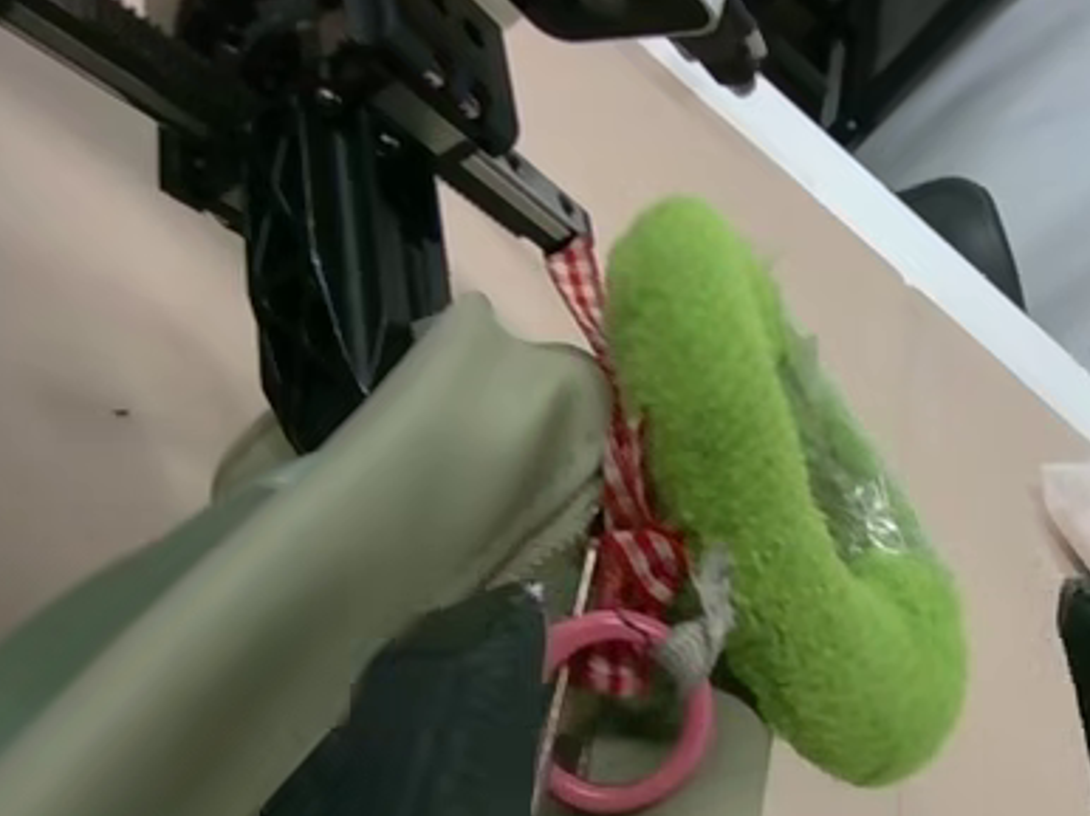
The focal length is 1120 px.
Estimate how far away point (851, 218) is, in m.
0.703
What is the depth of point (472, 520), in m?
0.122
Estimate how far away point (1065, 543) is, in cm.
63.9
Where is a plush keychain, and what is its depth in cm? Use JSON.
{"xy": [845, 642], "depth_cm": 12.8}
